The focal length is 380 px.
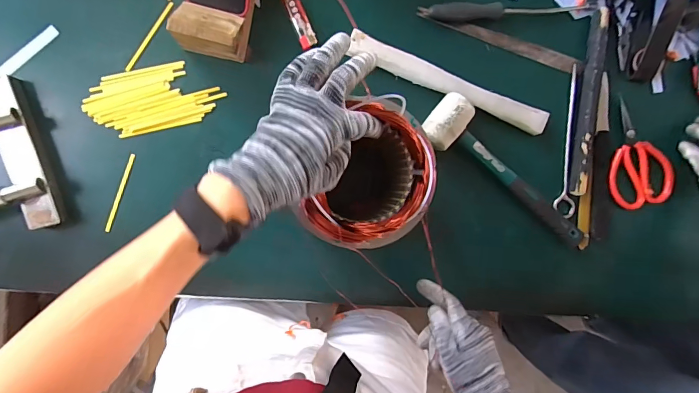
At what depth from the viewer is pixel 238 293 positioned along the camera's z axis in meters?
0.564

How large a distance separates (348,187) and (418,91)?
0.165 metres

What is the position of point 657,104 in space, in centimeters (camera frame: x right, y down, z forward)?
(44.5, -13.4, 57.5)

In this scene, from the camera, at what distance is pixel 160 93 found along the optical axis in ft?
1.639

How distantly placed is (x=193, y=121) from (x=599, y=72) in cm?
56.7

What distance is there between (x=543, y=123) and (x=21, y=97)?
0.694 meters

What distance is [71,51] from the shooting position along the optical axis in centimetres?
48.7

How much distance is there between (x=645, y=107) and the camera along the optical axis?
579 mm

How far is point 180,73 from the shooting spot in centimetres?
50.4

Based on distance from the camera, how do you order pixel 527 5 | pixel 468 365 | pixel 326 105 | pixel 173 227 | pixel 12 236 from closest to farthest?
pixel 173 227, pixel 326 105, pixel 468 365, pixel 12 236, pixel 527 5

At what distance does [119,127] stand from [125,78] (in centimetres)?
6.5

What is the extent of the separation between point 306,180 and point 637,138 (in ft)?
1.774

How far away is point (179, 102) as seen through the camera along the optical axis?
0.505m

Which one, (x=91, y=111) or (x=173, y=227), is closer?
(x=173, y=227)

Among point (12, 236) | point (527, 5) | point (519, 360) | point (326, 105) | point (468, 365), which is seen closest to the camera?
point (326, 105)

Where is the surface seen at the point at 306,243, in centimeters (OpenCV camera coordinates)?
(-6.3, 6.8, 54.9)

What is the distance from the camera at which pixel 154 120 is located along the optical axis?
50.2 centimetres

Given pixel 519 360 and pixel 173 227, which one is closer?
pixel 173 227

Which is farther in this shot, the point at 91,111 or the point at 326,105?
the point at 91,111

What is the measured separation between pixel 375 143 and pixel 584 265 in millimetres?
384

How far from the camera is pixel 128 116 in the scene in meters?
0.495

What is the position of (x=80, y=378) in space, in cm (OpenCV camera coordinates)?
(-16.9, 11.4, 23.2)

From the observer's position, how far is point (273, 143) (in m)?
0.299
